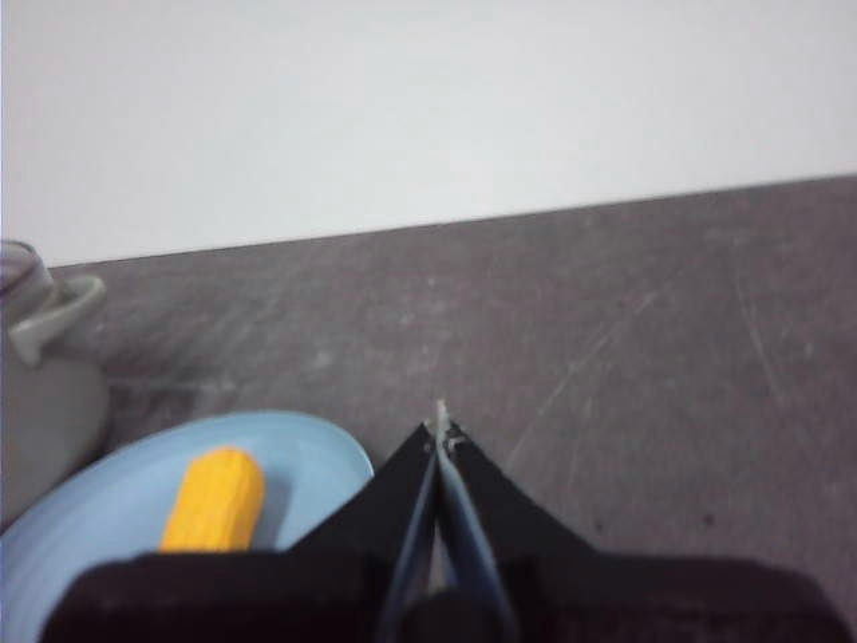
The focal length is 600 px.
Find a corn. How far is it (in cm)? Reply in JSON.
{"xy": [218, 501], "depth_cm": 29.9}
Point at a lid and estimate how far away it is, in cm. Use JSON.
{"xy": [19, 260], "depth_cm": 36.8}
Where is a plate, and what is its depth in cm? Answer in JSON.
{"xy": [109, 515], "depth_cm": 34.8}
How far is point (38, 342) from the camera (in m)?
0.331
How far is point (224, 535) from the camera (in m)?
0.285
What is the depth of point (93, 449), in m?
0.381
